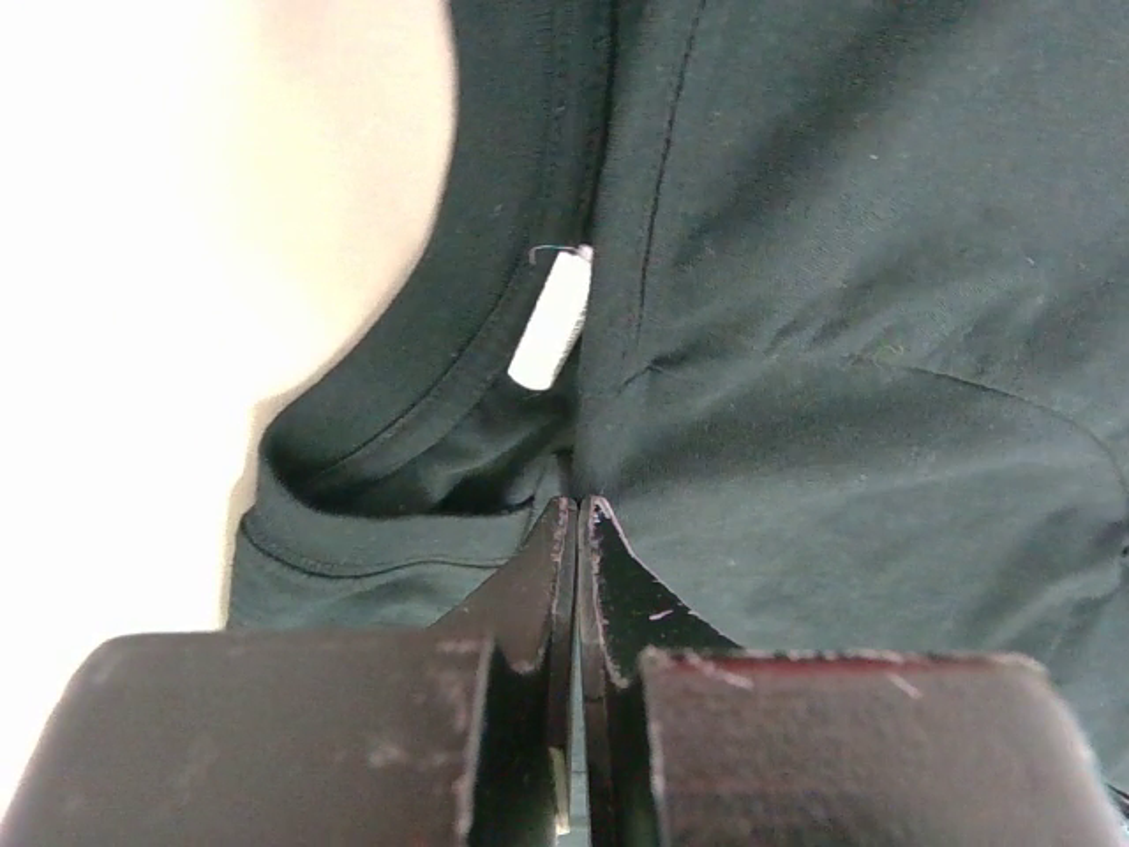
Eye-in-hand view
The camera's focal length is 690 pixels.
In this image, the depth of the small white neck label is roughly 6 inches.
